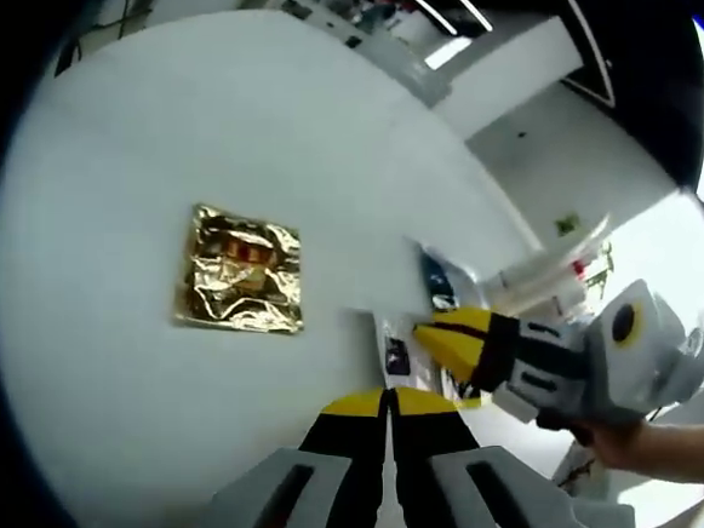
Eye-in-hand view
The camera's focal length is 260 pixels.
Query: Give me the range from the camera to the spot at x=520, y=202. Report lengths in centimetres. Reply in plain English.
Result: The spot at x=520, y=202 lies at roughly 229.8 centimetres from the camera.
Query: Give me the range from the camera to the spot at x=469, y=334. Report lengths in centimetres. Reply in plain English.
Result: The spot at x=469, y=334 lies at roughly 15.1 centimetres from the camera.
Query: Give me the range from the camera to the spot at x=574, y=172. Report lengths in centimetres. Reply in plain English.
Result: The spot at x=574, y=172 lies at roughly 177.9 centimetres from the camera.
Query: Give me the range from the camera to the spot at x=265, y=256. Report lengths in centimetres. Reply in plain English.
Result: The spot at x=265, y=256 lies at roughly 13.1 centimetres from the camera.
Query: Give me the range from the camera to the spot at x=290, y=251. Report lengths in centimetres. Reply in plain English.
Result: The spot at x=290, y=251 lies at roughly 14.3 centimetres from the camera.
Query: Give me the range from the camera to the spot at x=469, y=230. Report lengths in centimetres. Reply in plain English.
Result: The spot at x=469, y=230 lies at roughly 36.6 centimetres from the camera.
